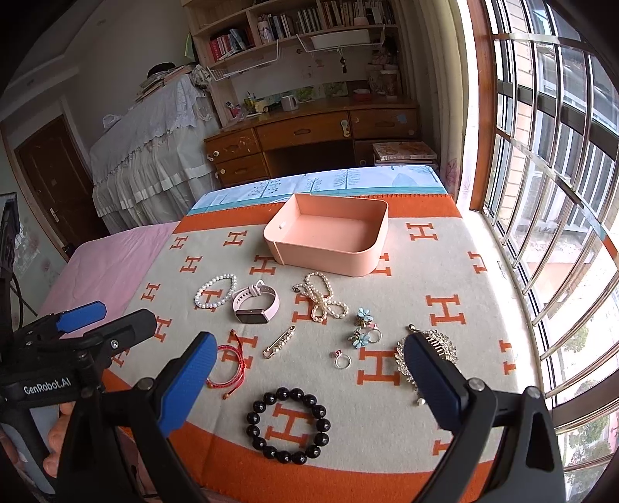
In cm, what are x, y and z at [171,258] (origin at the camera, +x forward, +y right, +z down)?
(46.7, -31.1, -1.8)

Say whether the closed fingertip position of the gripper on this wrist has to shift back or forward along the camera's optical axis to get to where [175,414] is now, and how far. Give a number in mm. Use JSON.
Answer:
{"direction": "back", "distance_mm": 65}

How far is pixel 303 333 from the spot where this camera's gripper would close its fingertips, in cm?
16.0

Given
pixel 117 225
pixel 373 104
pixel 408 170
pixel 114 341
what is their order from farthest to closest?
1. pixel 117 225
2. pixel 373 104
3. pixel 408 170
4. pixel 114 341

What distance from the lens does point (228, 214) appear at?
535mm

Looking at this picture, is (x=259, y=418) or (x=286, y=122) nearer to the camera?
(x=259, y=418)

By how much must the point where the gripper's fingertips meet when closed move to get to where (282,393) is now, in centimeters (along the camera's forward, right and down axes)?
(9.5, -3.1, 9.8)

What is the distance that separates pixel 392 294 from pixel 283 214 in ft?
0.744

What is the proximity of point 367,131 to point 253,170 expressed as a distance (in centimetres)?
67.8

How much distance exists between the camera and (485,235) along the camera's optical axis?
76.4 centimetres

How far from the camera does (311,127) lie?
1.034 metres

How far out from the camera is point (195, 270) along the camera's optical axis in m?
0.417

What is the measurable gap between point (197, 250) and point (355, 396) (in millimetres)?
411

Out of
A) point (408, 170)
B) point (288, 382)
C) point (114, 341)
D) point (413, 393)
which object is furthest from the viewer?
point (408, 170)

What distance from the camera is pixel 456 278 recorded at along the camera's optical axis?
0.280 metres

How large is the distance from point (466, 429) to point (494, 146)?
101.8cm

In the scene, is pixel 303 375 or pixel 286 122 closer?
pixel 303 375

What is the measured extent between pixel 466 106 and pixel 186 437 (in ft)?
3.036

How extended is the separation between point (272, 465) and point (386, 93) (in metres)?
1.480

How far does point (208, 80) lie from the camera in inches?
39.88

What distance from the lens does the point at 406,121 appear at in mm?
906

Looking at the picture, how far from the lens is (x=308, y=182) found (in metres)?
0.553

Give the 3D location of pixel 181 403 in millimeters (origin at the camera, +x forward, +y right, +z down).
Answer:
(70, -50, 53)

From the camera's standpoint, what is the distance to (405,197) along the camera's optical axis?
0.427 metres

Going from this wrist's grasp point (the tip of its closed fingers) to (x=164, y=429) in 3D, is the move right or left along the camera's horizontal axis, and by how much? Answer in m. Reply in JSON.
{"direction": "left", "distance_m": 0.051}

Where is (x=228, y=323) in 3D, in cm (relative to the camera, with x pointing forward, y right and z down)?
(31.6, -11.6, 8.1)

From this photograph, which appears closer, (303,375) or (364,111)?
(303,375)
